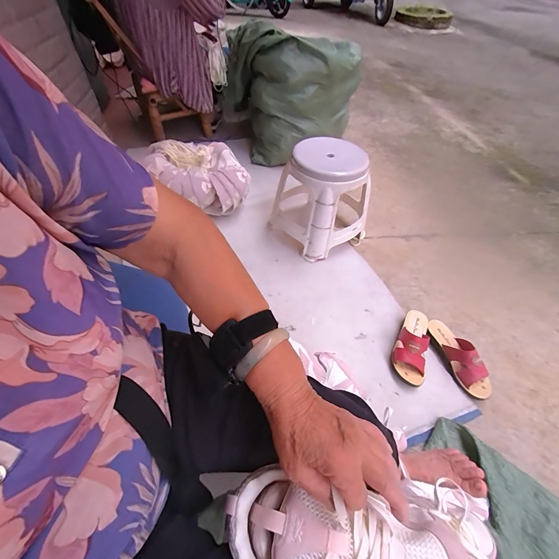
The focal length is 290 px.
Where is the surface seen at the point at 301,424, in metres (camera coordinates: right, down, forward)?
(0.019, 0.125, 0.254)

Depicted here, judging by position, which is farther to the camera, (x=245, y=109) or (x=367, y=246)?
(x=245, y=109)

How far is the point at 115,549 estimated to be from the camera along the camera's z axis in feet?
0.791

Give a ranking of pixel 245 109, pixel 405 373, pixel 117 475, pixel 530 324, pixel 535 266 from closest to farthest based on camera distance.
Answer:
pixel 117 475
pixel 405 373
pixel 530 324
pixel 535 266
pixel 245 109

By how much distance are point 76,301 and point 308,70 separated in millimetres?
1308

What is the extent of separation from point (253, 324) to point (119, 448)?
152 millimetres

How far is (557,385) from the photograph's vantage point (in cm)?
80.7

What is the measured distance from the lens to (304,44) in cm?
110.5

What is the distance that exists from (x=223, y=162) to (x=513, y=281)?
1142 mm

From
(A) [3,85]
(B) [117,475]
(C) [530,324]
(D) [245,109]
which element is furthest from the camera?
(D) [245,109]

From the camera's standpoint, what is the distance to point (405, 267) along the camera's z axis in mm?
1047

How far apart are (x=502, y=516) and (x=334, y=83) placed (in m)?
1.404

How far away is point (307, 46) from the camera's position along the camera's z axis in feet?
3.621

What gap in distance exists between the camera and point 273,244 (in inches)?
43.20

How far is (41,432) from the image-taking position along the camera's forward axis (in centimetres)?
17.4

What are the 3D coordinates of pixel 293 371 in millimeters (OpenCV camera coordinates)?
(13, 87, 277)

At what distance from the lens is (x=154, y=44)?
46.60 inches

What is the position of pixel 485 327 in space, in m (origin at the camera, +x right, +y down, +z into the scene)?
(0.628, 0.148, 0.893)

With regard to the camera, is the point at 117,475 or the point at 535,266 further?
the point at 535,266

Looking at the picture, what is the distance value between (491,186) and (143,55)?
67.36 inches

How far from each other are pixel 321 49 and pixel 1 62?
123.8 centimetres

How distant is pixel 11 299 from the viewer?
160 mm

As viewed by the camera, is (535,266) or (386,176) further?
(386,176)
